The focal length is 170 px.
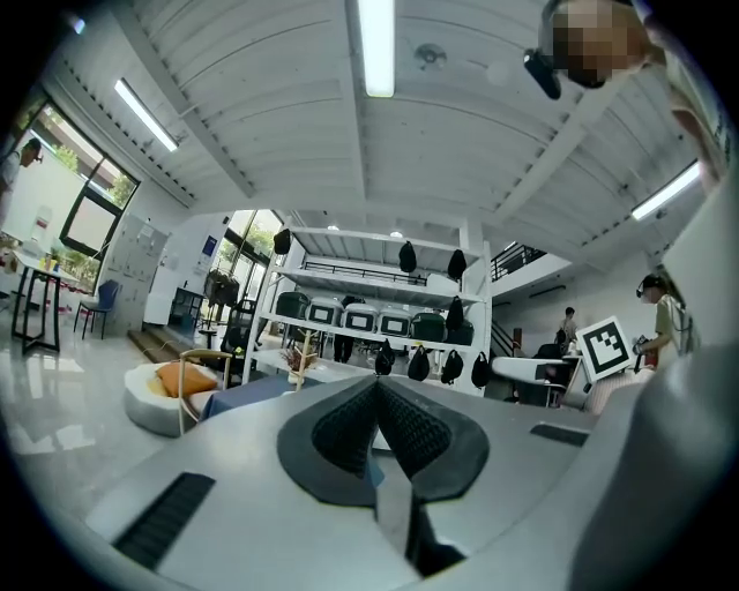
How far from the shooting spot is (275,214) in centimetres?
555.3

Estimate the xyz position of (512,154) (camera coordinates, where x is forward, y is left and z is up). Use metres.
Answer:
(1.216, -1.422, 1.434)

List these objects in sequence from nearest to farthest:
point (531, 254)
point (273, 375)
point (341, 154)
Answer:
point (273, 375) < point (341, 154) < point (531, 254)

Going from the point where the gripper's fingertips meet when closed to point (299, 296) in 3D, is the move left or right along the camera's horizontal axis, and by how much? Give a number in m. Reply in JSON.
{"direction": "left", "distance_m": 0.695}

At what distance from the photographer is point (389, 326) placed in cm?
145.7

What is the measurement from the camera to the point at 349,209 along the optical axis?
2.220m

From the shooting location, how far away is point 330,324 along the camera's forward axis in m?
1.456

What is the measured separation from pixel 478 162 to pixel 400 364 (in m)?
5.140

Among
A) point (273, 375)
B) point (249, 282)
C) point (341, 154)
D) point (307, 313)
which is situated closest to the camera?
point (273, 375)

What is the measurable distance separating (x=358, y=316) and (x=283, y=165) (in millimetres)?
2211

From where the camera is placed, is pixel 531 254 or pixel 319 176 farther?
pixel 531 254

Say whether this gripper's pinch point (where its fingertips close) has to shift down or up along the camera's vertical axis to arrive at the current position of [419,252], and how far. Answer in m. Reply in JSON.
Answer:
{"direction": "up", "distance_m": 0.445}

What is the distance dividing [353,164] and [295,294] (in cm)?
148.6

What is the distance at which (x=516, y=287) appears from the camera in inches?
151.53

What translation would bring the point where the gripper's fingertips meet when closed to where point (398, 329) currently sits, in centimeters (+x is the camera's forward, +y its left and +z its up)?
(133.9, -20.2, -26.0)

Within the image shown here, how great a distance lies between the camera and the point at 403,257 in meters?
1.364

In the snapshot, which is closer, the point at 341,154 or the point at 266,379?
the point at 266,379

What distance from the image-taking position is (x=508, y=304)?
470.8 centimetres

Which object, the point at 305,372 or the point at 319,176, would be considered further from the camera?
the point at 319,176

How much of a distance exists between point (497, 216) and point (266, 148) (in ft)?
10.496

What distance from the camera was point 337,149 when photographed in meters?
1.612

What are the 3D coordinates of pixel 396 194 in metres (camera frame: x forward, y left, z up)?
(2.167, -0.304, 1.334)

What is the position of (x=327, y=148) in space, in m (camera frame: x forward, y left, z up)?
(1.599, 0.529, 1.636)

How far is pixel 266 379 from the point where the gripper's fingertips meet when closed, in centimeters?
104.3

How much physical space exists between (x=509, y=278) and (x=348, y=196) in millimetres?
4713

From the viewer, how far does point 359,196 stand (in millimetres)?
2142

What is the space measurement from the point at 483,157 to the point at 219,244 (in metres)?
5.468
